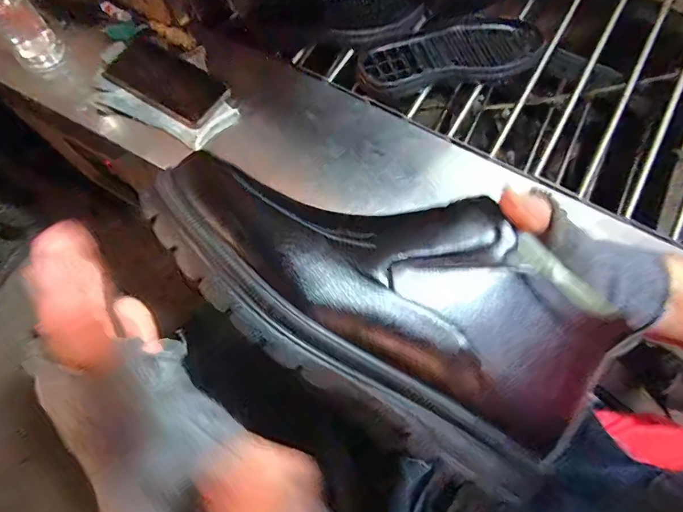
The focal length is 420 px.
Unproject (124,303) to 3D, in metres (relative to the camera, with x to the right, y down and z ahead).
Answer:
(-0.108, 0.024, 0.207)

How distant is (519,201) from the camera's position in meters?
0.25

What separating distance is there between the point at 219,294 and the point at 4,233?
3.754 feet

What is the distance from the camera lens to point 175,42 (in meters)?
0.58

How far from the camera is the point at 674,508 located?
229 millimetres

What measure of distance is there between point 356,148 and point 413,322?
1.191ft

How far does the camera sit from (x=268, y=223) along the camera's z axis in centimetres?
24.2

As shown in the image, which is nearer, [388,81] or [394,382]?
[394,382]

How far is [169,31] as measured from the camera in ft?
1.93

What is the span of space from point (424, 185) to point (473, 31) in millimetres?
282

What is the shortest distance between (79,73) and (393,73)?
1.517ft

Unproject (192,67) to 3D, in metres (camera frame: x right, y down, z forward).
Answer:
(-0.203, -0.256, 0.566)

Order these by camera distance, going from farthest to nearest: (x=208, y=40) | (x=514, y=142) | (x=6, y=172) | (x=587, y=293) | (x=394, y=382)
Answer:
(x=514, y=142)
(x=6, y=172)
(x=208, y=40)
(x=587, y=293)
(x=394, y=382)

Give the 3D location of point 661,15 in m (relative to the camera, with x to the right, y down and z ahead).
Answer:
(0.529, -0.397, 0.691)

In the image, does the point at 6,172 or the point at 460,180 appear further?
the point at 6,172

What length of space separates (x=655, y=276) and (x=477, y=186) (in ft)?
0.86

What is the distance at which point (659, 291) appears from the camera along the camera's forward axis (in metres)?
0.30

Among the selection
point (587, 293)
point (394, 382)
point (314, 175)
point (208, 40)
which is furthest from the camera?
point (208, 40)

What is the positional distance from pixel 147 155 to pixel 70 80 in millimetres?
212

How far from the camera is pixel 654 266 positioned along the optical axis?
12.06 inches

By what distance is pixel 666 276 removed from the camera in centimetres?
30.7

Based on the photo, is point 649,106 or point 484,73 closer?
point 484,73

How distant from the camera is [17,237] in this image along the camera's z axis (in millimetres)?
1067
